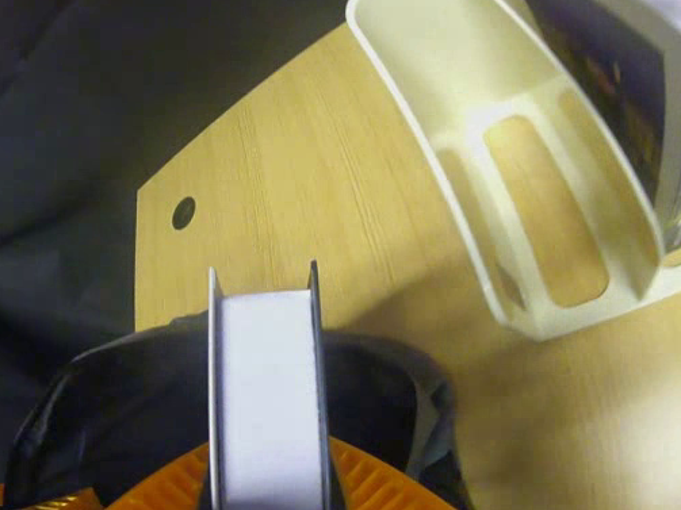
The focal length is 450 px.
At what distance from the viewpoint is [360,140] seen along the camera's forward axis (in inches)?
17.64

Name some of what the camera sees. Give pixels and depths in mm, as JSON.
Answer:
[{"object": "cream slotted bookshelf", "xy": [469, 66], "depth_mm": 314}, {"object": "white-covered book", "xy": [267, 472], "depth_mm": 105}]

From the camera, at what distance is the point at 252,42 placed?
0.502 metres

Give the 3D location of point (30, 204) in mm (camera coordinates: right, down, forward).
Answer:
(-569, -113, 654)

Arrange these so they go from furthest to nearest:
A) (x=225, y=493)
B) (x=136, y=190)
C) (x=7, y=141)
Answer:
1. (x=136, y=190)
2. (x=7, y=141)
3. (x=225, y=493)

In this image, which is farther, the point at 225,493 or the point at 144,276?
the point at 144,276

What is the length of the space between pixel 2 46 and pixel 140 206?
42.4 cm

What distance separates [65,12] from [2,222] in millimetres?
547

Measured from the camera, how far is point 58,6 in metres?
0.333

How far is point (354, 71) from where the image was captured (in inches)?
18.72

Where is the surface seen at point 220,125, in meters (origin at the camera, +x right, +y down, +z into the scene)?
(-0.178, -0.229, 0.623)

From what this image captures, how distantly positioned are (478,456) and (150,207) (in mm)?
650

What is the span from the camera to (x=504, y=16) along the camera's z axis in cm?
26.2

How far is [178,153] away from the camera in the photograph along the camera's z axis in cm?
67.9

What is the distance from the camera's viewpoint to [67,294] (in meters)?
0.832

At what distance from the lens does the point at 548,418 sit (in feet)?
0.920

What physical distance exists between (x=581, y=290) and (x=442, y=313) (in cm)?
11.9

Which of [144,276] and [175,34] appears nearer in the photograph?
[175,34]
